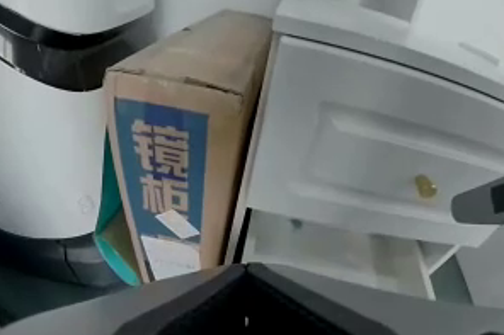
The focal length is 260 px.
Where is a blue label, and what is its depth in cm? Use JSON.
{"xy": [164, 141], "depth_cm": 27.7}
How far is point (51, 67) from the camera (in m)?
0.336
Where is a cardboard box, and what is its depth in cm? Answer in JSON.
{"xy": [183, 99], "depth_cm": 24.8}
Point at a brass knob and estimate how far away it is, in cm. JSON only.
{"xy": [424, 184], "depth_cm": 25.0}
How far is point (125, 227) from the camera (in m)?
0.506
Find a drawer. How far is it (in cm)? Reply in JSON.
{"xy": [368, 145], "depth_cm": 25.3}
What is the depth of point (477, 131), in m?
0.220
